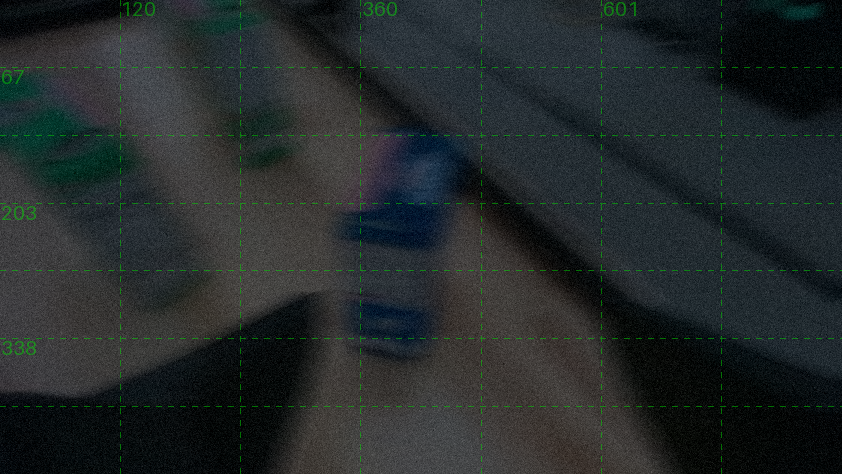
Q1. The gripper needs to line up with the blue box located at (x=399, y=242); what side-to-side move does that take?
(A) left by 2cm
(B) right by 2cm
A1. (A) left by 2cm

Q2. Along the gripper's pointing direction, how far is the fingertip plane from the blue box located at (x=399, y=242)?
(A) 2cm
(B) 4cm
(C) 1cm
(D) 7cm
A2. (D) 7cm

